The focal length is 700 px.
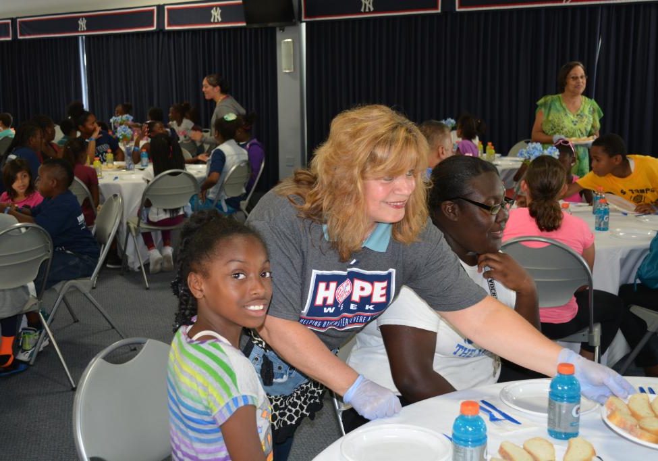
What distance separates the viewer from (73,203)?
153 inches

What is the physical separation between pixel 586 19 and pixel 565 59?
50cm

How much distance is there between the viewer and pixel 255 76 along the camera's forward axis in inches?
400

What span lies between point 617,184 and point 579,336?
5.65 ft

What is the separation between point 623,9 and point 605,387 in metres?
7.61

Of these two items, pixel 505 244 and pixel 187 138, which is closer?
pixel 505 244

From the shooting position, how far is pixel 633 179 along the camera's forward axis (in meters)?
4.32

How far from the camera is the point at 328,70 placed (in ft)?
31.8

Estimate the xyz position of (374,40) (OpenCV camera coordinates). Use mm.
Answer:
(606, -2537, 9320)

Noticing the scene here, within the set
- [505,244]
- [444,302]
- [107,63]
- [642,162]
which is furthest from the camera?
[107,63]

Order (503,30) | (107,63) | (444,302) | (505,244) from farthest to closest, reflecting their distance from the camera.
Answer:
(107,63) → (503,30) → (505,244) → (444,302)

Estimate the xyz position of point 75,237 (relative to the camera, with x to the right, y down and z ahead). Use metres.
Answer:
(-1.41, 0.04, 3.86)

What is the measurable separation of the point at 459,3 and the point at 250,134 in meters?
3.58

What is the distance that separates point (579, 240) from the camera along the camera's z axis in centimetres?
304

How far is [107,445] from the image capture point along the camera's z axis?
1.49 meters

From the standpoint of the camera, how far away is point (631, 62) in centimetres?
816

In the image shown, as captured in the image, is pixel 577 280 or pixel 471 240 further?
pixel 577 280

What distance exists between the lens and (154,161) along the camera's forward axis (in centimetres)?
557

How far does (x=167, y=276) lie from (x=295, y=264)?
412 centimetres

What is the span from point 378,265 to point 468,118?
5.24m

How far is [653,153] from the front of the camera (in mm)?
8188

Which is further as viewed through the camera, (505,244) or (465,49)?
(465,49)

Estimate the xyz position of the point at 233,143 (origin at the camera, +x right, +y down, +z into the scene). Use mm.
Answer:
(-827, -749, 6004)
